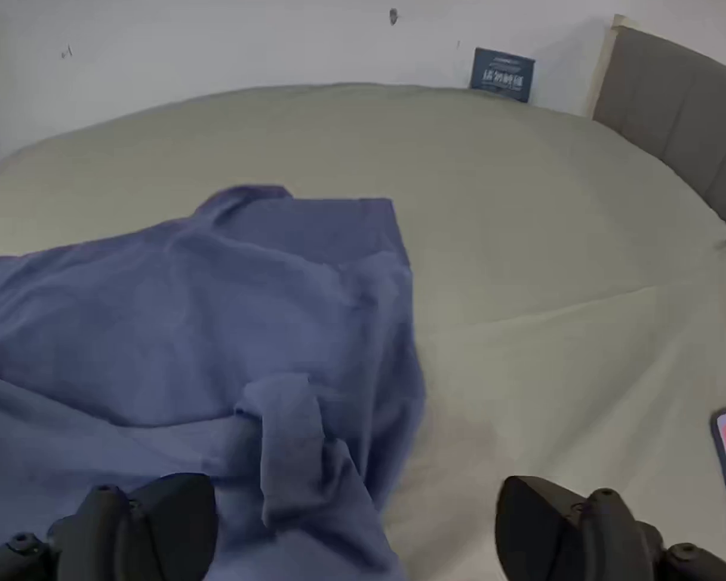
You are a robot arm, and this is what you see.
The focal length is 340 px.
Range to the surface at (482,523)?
146 mm
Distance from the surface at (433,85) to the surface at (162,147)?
692 mm
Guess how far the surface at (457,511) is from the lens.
151 mm
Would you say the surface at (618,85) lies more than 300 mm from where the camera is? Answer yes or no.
Yes
